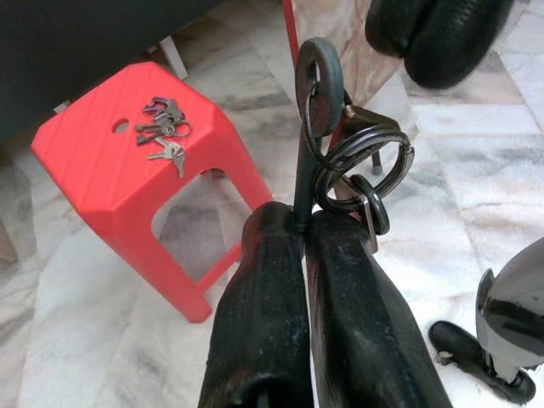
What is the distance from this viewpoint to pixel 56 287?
92.6cm

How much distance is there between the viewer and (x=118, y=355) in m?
0.812

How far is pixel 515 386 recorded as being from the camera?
1.959ft

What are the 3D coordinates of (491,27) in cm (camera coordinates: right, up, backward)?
(5.3, 4.4, -8.4)

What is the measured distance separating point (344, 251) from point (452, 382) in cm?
75.7

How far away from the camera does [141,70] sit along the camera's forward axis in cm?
62.9

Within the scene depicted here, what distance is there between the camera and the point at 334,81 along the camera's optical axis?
7.9 centimetres

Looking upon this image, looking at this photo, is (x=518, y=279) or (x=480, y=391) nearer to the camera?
(x=518, y=279)

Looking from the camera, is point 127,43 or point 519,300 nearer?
point 519,300

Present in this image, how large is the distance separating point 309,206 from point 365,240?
16 millimetres

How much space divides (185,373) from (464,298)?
0.639 metres

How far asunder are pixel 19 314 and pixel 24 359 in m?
0.123

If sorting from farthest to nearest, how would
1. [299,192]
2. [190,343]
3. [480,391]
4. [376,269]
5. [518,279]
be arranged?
1. [190,343]
2. [480,391]
3. [518,279]
4. [299,192]
5. [376,269]

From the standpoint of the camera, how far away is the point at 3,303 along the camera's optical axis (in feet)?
3.052

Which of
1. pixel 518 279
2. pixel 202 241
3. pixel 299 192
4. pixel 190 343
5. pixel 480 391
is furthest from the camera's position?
pixel 202 241

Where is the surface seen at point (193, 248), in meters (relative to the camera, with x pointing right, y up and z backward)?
(-0.216, -0.117, -0.917)

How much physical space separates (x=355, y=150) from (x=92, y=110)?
632 mm

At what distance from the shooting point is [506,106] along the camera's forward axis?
0.991 metres

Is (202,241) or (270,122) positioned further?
(270,122)

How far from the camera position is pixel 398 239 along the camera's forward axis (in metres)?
0.849

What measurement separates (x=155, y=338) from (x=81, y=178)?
0.464 m

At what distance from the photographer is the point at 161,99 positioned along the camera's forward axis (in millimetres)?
572

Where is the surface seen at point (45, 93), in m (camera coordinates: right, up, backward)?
(-0.609, 0.296, -0.911)
